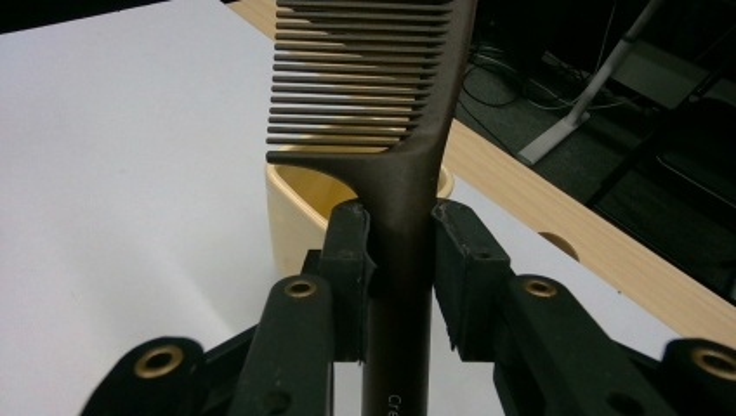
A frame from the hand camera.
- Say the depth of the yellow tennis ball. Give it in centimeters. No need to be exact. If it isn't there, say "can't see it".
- can't see it
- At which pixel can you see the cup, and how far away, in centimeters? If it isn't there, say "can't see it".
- [299, 217], 18 cm
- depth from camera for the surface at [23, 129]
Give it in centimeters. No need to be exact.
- roughly 32 cm
